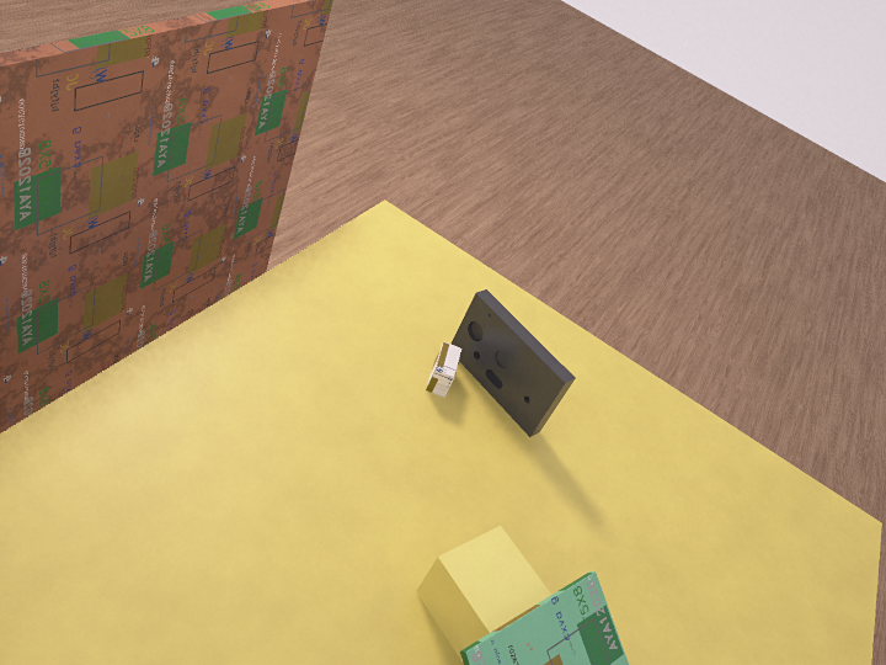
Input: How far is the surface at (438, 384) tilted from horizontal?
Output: Roughly 90°
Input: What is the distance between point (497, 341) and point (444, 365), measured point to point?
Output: Roughly 0.072 m
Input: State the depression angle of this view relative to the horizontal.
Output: Roughly 39°
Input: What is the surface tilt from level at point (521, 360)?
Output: Roughly 90°
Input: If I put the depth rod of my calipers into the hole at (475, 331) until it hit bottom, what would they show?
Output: Roughly 0.008 m
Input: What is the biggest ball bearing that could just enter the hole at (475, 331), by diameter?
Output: Roughly 0.026 m
